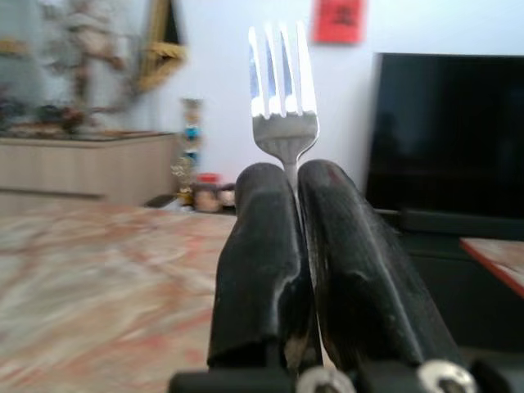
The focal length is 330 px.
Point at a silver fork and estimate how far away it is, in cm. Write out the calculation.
Location: (286, 135)
Edges: (252, 112), (315, 105)
Apparent span = √((315 - 252)² + (112 - 105)²) = 63 px
True span ≈ 2.2 cm
Distance = focal length × true span / apparent span = 330 × 2.2 / 63 = 11.5 cm
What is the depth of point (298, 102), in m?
0.113
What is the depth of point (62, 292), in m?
0.472
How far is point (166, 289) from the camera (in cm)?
49.0
